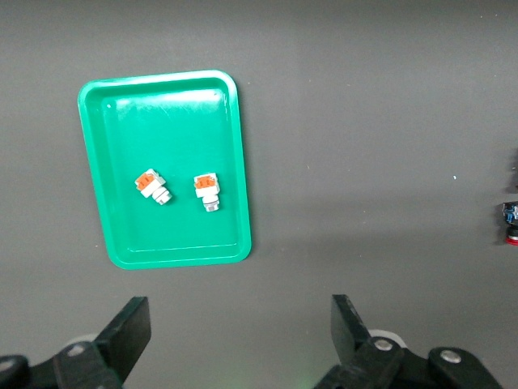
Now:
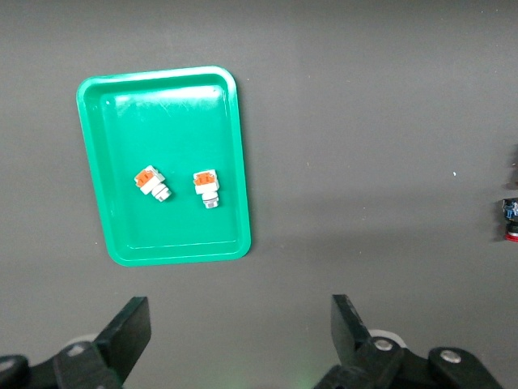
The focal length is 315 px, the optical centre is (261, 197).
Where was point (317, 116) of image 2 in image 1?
[318, 119]
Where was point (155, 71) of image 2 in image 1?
[156, 75]
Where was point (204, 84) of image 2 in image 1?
[205, 88]
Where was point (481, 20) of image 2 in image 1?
[480, 25]
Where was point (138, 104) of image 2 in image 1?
[139, 108]
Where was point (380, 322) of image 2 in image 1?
[381, 322]
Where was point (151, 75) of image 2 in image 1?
[152, 79]
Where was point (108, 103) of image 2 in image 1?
[109, 106]
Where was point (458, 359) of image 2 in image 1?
on the gripper
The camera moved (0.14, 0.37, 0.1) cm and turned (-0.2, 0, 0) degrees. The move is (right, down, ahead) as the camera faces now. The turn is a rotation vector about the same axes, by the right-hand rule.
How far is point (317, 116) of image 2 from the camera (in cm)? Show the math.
Match in image 1: (318, 119)
Lens distortion: small
Corrected for the turn = (318, 119) rotated by (0.2, 0, 0) degrees = (318, 118)
Parallax in y = 118 - 116 = 2 px, too small to triangulate
Depth: about 53.9 cm
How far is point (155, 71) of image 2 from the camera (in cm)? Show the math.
Match in image 1: (156, 75)
Lens distortion: small
Corrected for the turn = (156, 75) rotated by (0.2, 0, 0) degrees = (156, 74)
Parallax in y = 74 - 71 = 3 px, too small to triangulate
Depth: about 50.9 cm
